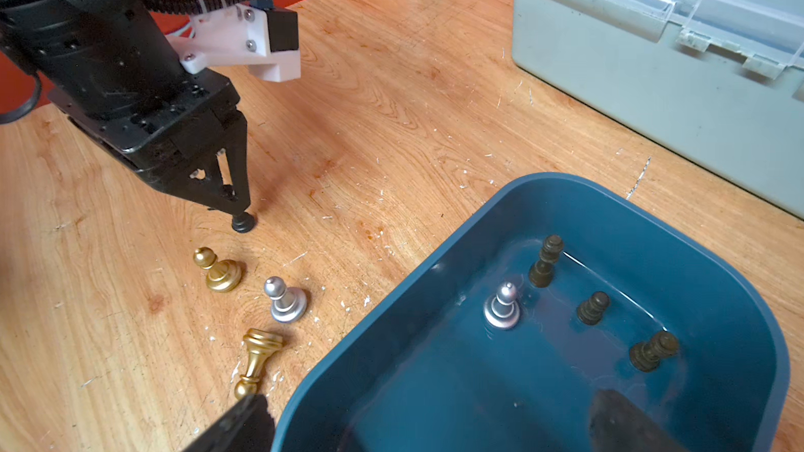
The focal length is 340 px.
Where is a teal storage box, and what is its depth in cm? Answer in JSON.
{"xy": [428, 277], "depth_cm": 20.3}
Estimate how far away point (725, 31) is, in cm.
24.5
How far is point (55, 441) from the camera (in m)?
0.214
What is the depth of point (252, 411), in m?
0.089
